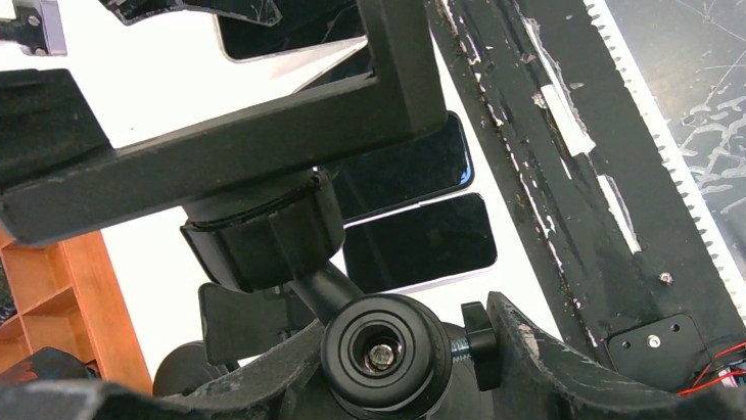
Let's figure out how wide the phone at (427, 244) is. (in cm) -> ~6.8 centimeters
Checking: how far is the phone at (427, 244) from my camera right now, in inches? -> ~16.2 inches
